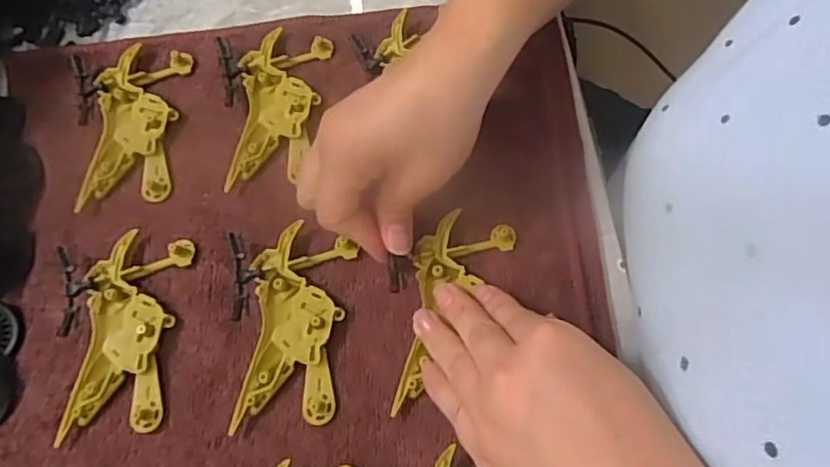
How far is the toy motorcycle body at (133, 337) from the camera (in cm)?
32.6
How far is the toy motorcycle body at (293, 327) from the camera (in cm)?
32.4
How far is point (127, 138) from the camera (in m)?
0.367
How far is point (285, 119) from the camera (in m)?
0.371
